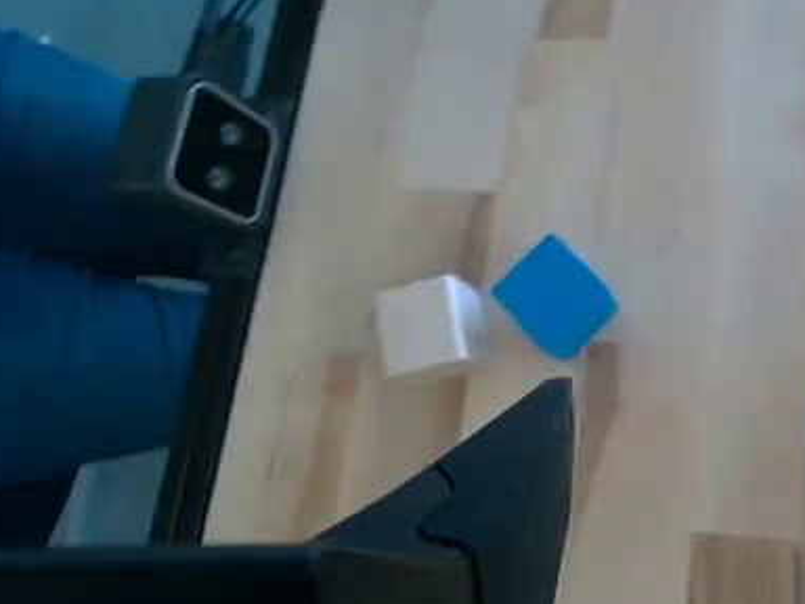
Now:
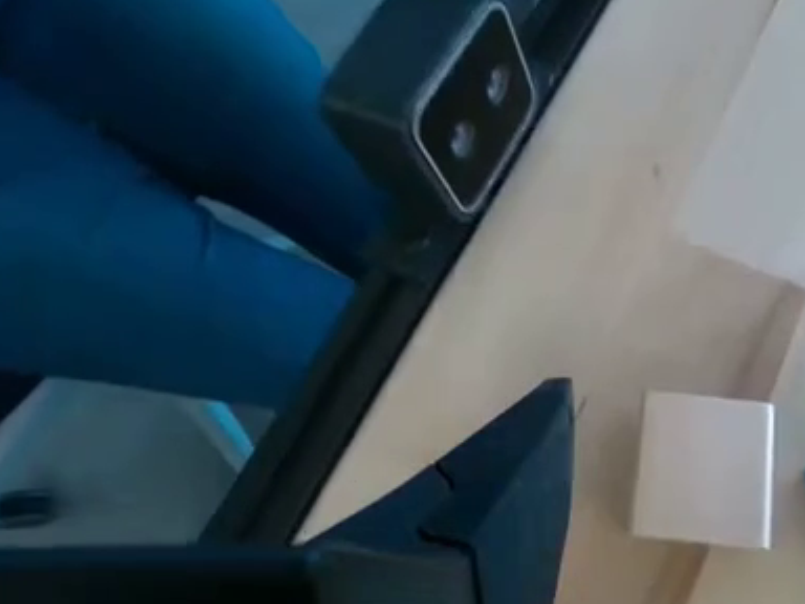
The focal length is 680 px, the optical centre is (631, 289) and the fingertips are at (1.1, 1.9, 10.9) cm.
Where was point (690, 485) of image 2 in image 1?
[412, 336]
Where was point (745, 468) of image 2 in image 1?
[440, 316]
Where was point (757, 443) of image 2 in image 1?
[445, 299]
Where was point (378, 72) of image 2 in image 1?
[140, 157]
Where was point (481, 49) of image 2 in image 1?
[201, 118]
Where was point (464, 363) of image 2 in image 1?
[292, 324]
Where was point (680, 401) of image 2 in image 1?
[397, 291]
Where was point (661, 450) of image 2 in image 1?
[392, 323]
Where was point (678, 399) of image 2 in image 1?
[395, 290]
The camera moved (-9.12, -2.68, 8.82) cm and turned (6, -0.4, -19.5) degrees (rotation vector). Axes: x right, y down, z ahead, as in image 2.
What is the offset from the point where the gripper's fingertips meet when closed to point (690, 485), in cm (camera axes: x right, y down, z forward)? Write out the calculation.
Same point in image 1: (412, 336)
Lens distortion: small
Without the rotation = (412, 336) rotated by (-6, 0.4, 19.5) degrees = (400, 331)
Shift in x = 400 - 690 = -290 px
Pixels from centre = 400 - 631 = -231 px
Depth = (focal length * move right - pixels from centre * move ahead) / shift = (680 * (-9.12) - (-231) * 8.82) / (-290) = (-6201.6 - (-2037.42)) / (-290) = -4164.18 / (-290) = 14.4 cm
Right of the camera = (x - centre x) * depth / focal length = (690 - 631) * 14.4 / 680 = 1.2 cm
Down from the camera = (y - centre y) * depth / focal length = (485 - 289) * 14.4 / 680 = 4.2 cm
From the fingertips = (right, down, depth) - fingertips = (1.2, 4.2, 14.4) - (1.1, 1.9, 10.9) = (0.1, 2.3, 3.5) cm
Between the fingers? no
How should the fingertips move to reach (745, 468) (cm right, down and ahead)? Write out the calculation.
Same point in image 1: (440, 316)
Lens distortion: small
Without the rotation = (440, 316) rotated by (-6, 0.4, 19.5) degrees = (434, 321)
Shift in x = 434 - 745 = -311 px
Pixels from centre = 434 - 631 = -197 px
Depth = (focal length * move right - pixels from centre * move ahead) / shift = (680 * (-9.12) - (-197) * 8.82) / (-311) = (-6201.6 - (-1737.54)) / (-311) = -4464.06 / (-311) = 14.4 cm
Right of the camera = (x - centre x) * depth / focal length = (745 - 631) * 14.4 / 680 = 2.4 cm
Down from the camera = (y - centre y) * depth / focal length = (468 - 289) * 14.4 / 680 = 3.8 cm
From the fingertips = (right, down, depth) - fingertips = (2.4, 3.8, 14.4) - (1.1, 1.9, 10.9) = (1.3, 1.9, 3.5) cm
Between the fingers? no
